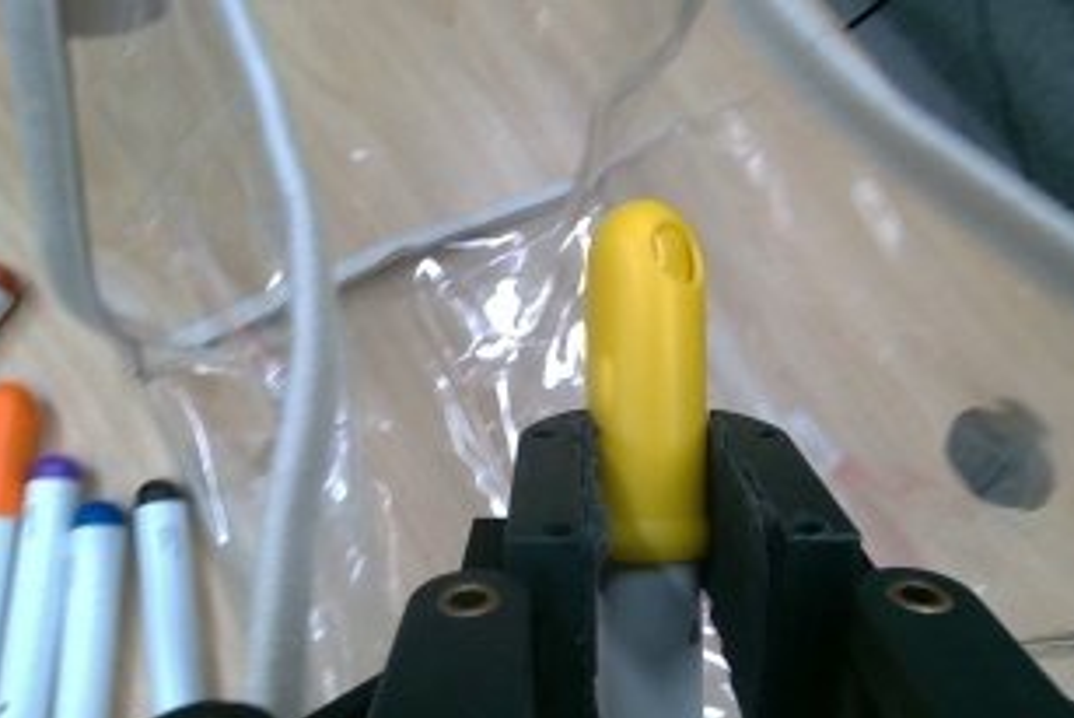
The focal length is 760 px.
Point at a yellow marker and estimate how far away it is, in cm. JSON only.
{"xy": [641, 292], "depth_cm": 11.4}
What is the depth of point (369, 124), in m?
0.33
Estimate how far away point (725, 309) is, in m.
0.32
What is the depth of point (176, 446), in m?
0.27
